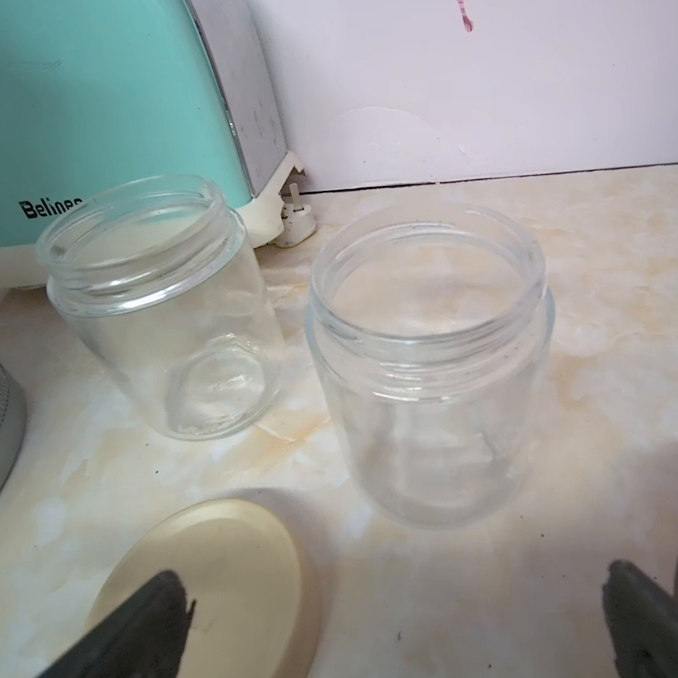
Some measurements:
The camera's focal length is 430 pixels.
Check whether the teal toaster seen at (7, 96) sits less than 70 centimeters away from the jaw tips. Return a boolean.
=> True
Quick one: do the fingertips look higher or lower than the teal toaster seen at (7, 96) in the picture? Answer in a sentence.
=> In the picture, the fingertips appear lower than the teal toaster seen at (7, 96).
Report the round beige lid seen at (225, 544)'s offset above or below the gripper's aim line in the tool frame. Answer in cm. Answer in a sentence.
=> Go 5.7 centimeters down.
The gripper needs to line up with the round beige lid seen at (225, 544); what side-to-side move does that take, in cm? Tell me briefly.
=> Maybe 7.0 centimeters left.
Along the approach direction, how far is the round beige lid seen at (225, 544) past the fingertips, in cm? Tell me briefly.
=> About 6.0 centimeters along the axis.
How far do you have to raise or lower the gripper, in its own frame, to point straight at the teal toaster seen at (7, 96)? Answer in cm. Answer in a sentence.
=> It's 9.8 centimeters up in the gripper's frame.
